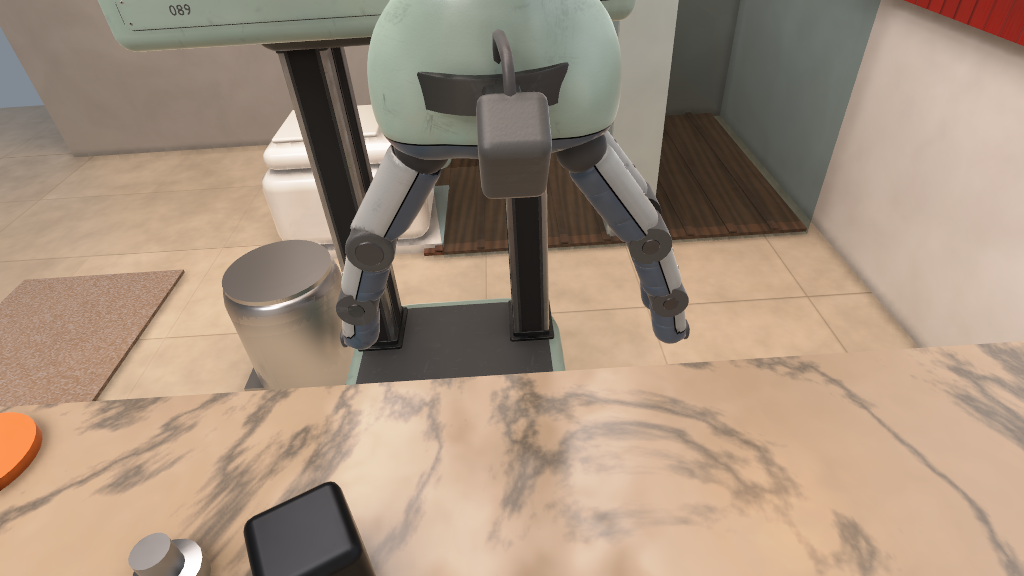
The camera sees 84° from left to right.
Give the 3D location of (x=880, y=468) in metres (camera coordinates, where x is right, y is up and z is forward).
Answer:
(0.226, -0.111, 0.351)

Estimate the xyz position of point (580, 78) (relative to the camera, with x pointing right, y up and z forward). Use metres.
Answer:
(0.022, 0.068, 0.187)

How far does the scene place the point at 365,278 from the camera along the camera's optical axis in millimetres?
248

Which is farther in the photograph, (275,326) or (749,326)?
(749,326)

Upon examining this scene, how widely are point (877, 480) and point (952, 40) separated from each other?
5.051 ft

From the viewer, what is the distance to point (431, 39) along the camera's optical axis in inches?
6.98

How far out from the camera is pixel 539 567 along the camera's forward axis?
1.030 ft

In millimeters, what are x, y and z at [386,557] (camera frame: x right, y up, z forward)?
(-71, -152, 323)

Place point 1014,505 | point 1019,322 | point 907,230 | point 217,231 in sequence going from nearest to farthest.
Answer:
point 1014,505, point 1019,322, point 907,230, point 217,231

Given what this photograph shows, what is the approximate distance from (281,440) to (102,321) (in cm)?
185.0

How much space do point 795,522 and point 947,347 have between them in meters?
0.211

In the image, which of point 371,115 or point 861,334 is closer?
point 861,334

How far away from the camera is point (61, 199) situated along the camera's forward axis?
2558mm

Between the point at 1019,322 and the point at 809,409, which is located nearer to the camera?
the point at 809,409

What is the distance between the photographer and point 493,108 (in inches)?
5.46

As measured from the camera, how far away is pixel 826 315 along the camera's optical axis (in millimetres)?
1707

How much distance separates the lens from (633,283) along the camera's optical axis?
187.4cm

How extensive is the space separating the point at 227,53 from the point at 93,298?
4.349 ft

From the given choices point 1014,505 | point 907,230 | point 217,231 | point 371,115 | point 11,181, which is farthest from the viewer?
point 11,181

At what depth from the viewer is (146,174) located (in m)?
2.717

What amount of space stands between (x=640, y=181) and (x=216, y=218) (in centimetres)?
247.2

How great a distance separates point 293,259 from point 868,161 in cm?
170.3

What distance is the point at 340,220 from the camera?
1.108 m
